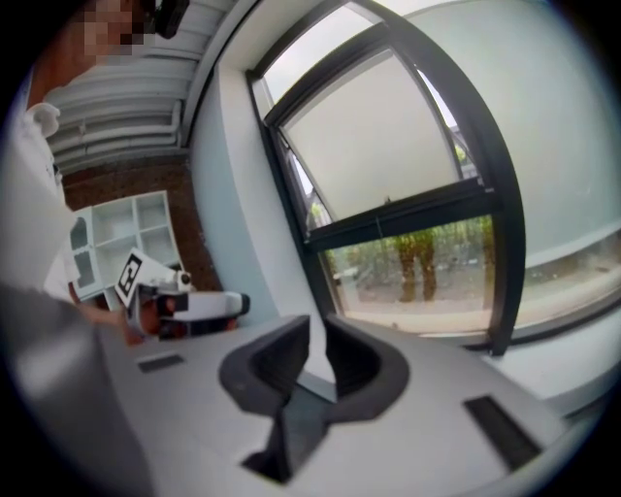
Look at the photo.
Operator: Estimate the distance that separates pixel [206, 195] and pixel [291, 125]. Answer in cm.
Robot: Straight line: 84.6 centimeters.
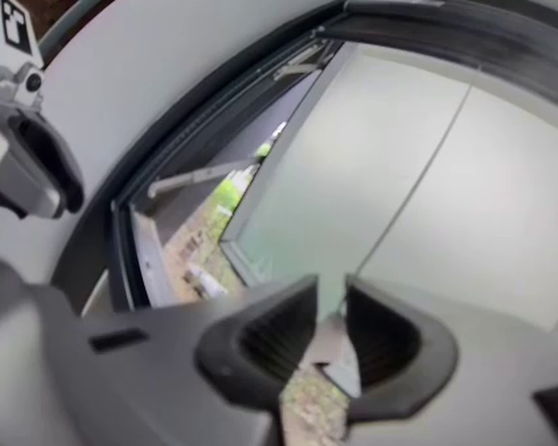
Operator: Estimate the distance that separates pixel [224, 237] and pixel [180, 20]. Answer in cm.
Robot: Straight line: 56.6 centimeters.
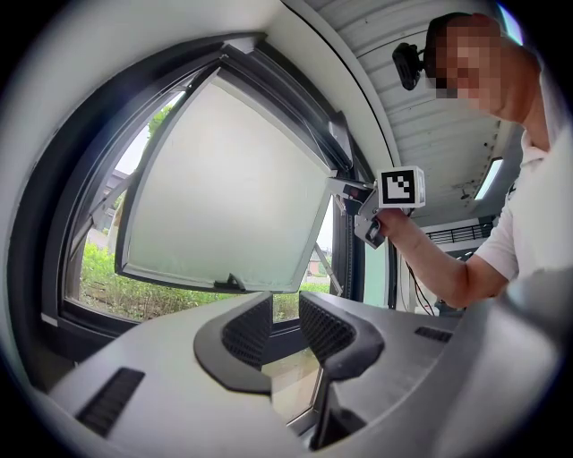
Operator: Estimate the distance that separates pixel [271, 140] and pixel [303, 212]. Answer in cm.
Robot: Straight line: 38.2 centimeters.
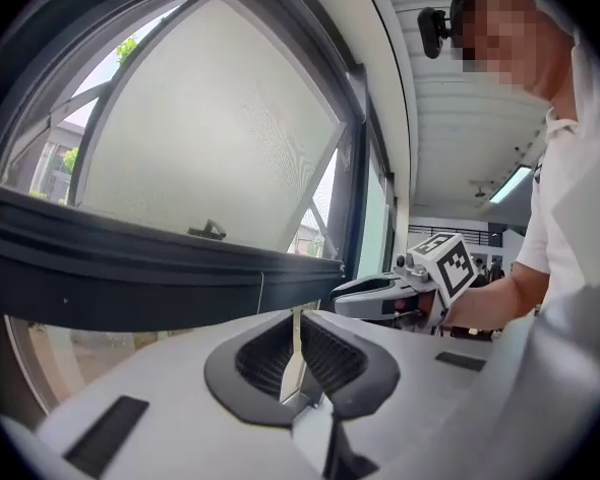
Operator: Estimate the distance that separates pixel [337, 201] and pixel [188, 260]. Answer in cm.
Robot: Straight line: 63.8 centimeters.
